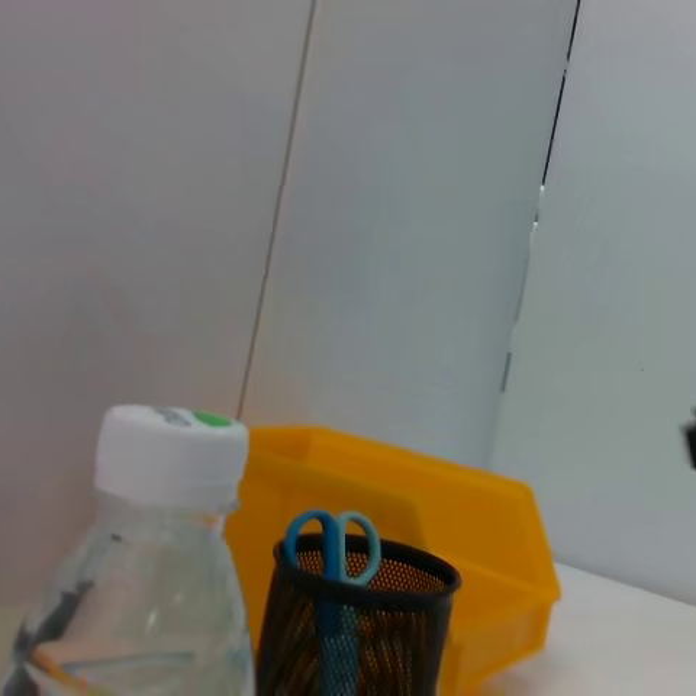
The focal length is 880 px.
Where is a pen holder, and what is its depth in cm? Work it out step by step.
Position in the image: (337, 638)
Opposite edges: (266, 612), (446, 630)
Span in pixels = √((446 − 266)² + (630 − 612)²) = 181 px
Physical span ≈ 7.5 cm
Distance = focal length × physical span / span in pixels = 880 × 7.5 / 181 = 36.5 cm
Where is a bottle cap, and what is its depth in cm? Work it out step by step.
Position in the image: (166, 457)
Opposite edges: (97, 448), (244, 466)
Span in pixels = √((244 − 97)² + (466 − 448)²) = 148 px
Physical span ≈ 3.2 cm
Distance = focal length × physical span / span in pixels = 880 × 3.2 / 148 = 19.0 cm
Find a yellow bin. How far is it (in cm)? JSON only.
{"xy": [469, 515], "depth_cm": 57.9}
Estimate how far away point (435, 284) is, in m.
0.79
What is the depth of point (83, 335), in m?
0.48
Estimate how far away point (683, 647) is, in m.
0.69
